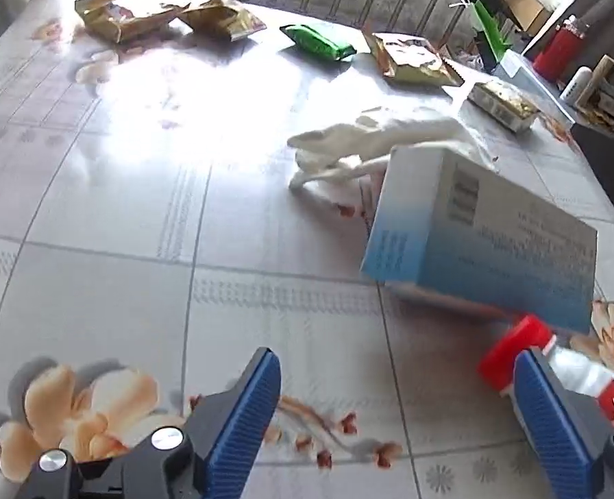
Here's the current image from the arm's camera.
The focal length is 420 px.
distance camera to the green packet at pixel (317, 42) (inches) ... 15.3
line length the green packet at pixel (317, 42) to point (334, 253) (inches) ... 10.2
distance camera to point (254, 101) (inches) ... 12.6
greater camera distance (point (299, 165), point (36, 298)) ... point (299, 165)
